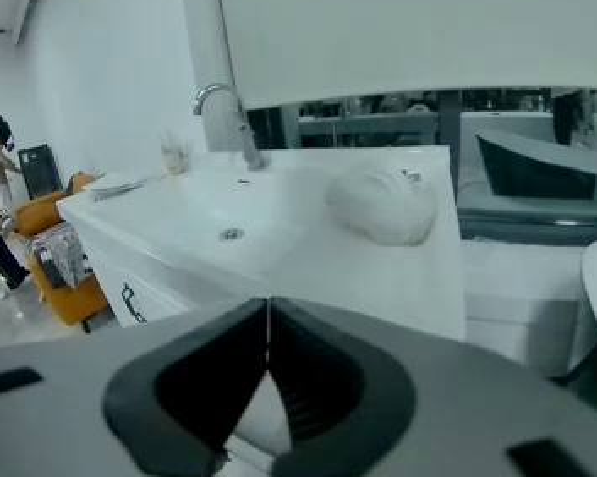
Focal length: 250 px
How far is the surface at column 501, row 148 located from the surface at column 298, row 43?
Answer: The vector from the surface at column 501, row 148 to the surface at column 298, row 43 has a length of 46.0 inches.
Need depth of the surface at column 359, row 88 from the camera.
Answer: The surface at column 359, row 88 lies at roughly 26.9 inches from the camera.
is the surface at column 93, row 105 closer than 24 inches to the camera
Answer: Nope.
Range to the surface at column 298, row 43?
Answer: Along the camera's viewing axis, the surface at column 298, row 43 is 26.4 inches out.
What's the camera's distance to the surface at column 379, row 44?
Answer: The scene depth at the surface at column 379, row 44 is 22.9 inches.
